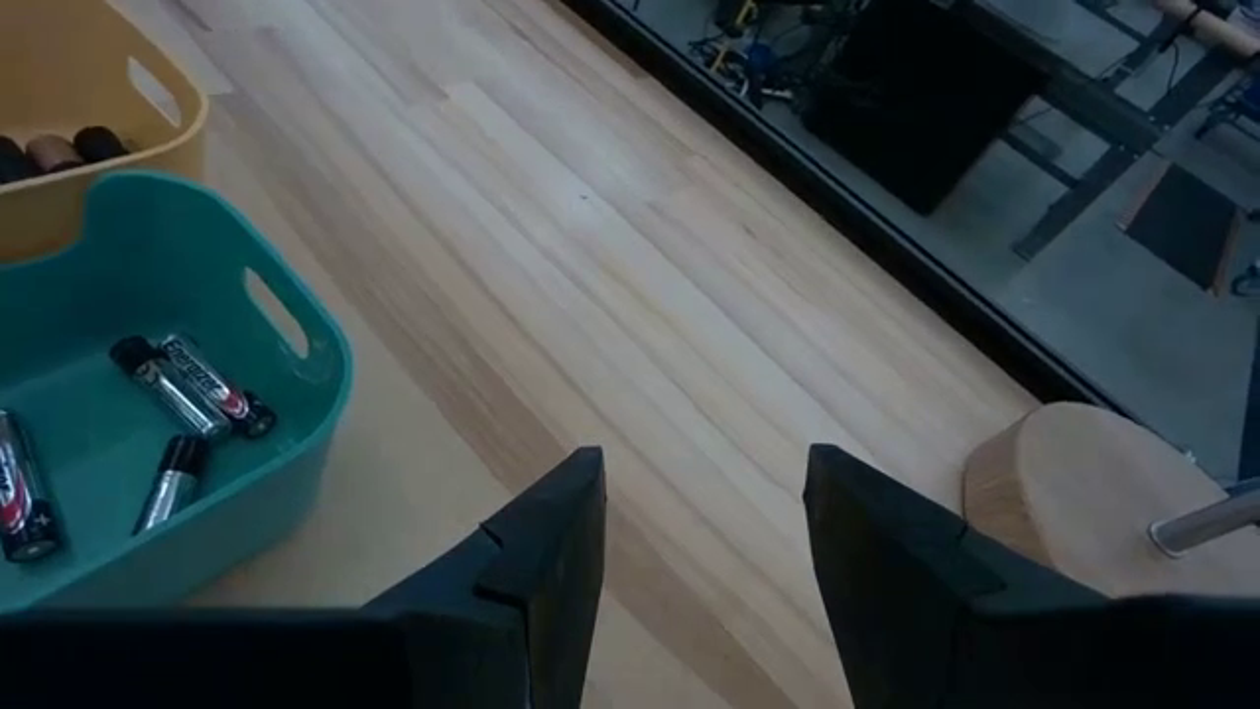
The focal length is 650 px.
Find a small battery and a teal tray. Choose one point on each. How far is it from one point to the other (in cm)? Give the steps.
Small battery: pixel (251, 416), depth ≈ 19.8 cm
Teal tray: pixel (150, 276), depth ≈ 19.3 cm
Gap in the image plane ≈ 5.1 cm
Depth gap = 19.8 − 19.3 = 0.5 cm
Total distance = √(gap in the image plane² + depth gap²) = √(5.1² + 0.5²) = 5.1 cm
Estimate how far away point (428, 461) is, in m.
0.22
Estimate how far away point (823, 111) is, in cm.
229.0
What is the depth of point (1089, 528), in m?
0.26
